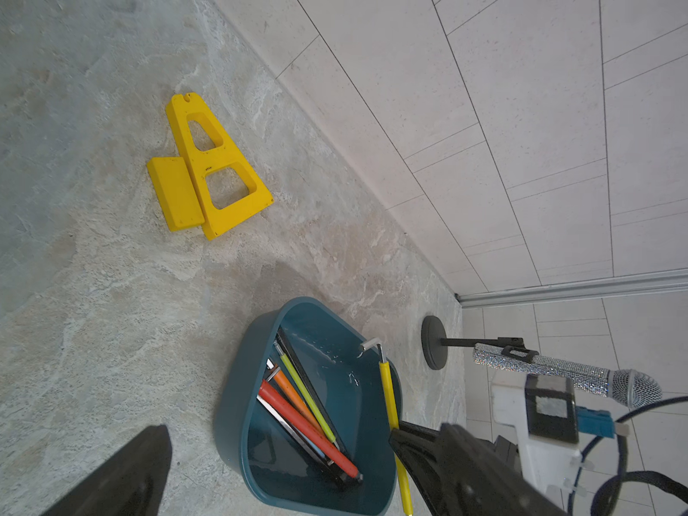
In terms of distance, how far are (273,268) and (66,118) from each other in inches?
8.49

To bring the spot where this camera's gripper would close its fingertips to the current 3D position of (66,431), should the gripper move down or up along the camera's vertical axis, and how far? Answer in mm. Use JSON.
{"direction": "down", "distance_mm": 51}

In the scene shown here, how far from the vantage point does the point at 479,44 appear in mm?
384

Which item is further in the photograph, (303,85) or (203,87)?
(303,85)

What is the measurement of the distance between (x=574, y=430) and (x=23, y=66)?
1.495 feet

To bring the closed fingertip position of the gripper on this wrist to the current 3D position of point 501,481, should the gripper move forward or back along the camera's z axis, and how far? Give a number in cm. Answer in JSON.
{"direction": "back", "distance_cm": 2.2}

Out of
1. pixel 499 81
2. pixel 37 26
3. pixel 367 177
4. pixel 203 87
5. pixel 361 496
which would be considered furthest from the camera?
pixel 367 177

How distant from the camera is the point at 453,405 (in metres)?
0.717

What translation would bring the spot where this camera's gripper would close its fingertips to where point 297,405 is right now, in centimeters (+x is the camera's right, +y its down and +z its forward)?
(-3.9, 9.9, 21.7)

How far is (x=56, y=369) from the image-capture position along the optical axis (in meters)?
0.162

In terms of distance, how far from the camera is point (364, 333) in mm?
463

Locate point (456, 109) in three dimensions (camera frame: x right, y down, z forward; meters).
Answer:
(0.158, -0.200, 0.451)

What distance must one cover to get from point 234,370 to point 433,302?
0.568 meters

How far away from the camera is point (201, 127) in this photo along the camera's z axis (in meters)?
0.285

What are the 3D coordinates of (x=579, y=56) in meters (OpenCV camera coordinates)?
(0.274, -0.222, 0.394)

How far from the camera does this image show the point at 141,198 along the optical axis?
227mm

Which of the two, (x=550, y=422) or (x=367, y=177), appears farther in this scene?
(x=367, y=177)

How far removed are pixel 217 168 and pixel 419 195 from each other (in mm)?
422

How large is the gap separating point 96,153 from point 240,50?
228 millimetres

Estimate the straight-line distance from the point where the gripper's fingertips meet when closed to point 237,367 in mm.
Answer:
189

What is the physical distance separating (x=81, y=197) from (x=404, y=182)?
19.58 inches

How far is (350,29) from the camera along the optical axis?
373 mm

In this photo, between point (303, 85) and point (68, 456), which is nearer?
point (68, 456)

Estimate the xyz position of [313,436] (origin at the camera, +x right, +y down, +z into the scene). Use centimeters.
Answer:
(-3.4, 18.0, 30.1)

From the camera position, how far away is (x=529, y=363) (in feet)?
1.704

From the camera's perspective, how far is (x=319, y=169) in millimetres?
443

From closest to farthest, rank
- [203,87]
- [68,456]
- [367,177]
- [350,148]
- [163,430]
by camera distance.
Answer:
[163,430]
[68,456]
[203,87]
[350,148]
[367,177]
